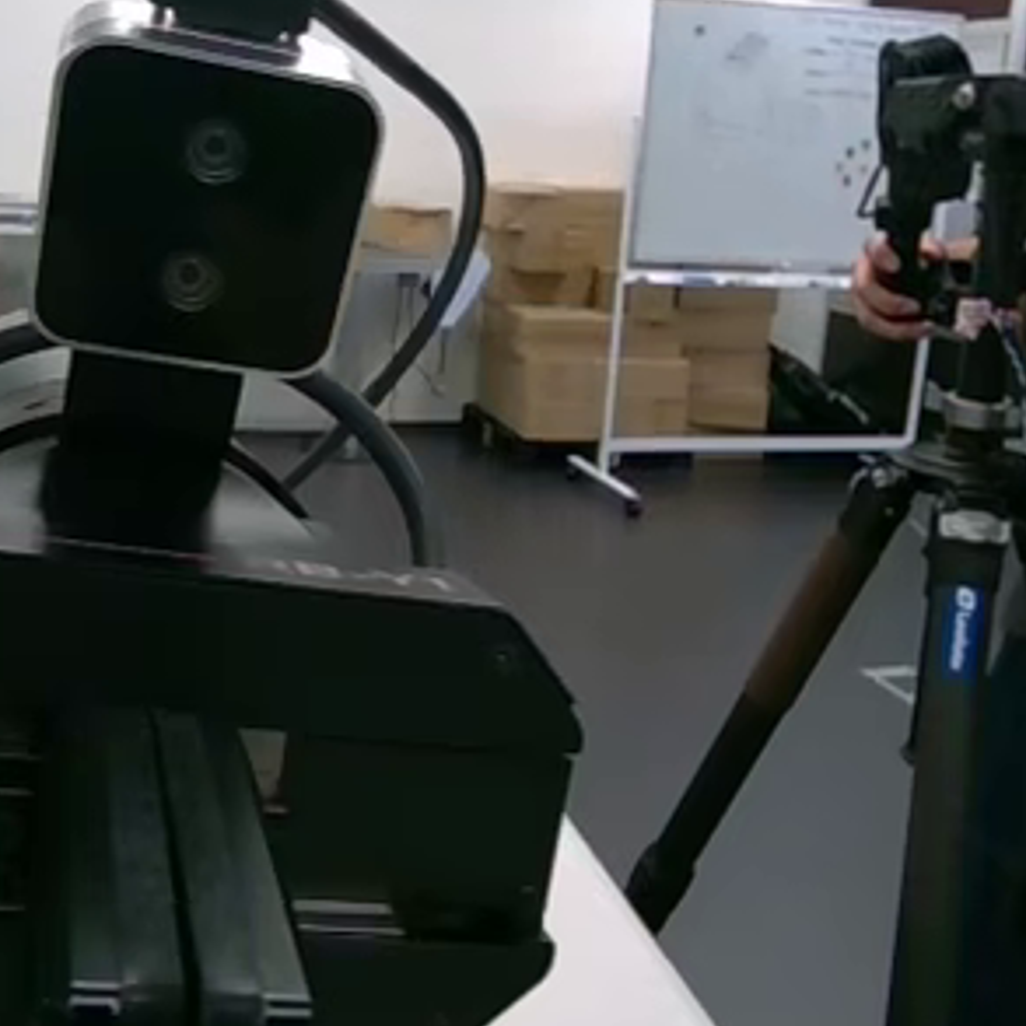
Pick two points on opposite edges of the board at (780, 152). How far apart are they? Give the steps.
Actual size ≈ 91.3 cm
Edges: (768, 267), (797, 6)
Size in pixels = √((797 - 768)² + (267 - 6)²) = 263 px
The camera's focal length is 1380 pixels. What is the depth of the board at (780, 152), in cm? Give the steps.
Depth = focal length × actual size / size in pixels = 1380 × 91.3 / 263 = 479.1 cm
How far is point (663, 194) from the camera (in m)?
4.840
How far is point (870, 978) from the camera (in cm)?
227.8
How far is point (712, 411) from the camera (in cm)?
533.9
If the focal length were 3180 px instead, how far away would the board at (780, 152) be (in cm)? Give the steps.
Depth = focal length × actual size / size in pixels = 3180 × 91.3 / 263 = 1103.9 cm
